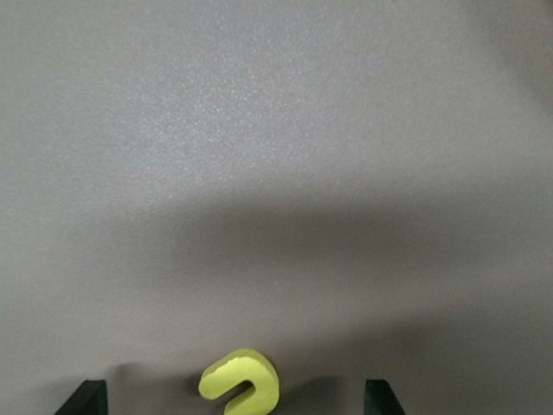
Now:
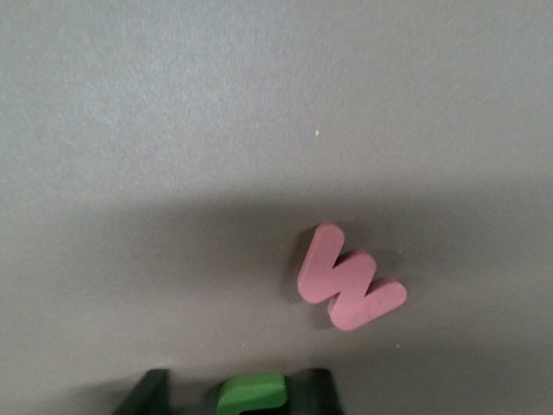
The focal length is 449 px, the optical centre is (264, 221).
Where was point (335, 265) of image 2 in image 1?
out of view
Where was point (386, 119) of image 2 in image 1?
out of view
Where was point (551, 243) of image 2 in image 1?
out of view
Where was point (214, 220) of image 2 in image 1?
out of view
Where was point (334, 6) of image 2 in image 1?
out of view
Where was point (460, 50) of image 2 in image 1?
out of view
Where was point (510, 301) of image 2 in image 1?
out of view
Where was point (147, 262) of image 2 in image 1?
out of view
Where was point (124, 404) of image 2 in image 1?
on the gripper
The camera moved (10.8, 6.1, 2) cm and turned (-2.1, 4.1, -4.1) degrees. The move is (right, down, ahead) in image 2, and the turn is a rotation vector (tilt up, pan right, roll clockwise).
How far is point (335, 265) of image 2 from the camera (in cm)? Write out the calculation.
Match in image 1: out of view, so can't triangulate
Depth by eye ~ 14.5 cm
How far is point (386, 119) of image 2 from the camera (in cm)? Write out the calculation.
Match in image 1: out of view, so can't triangulate
Depth by eye ~ 14.3 cm
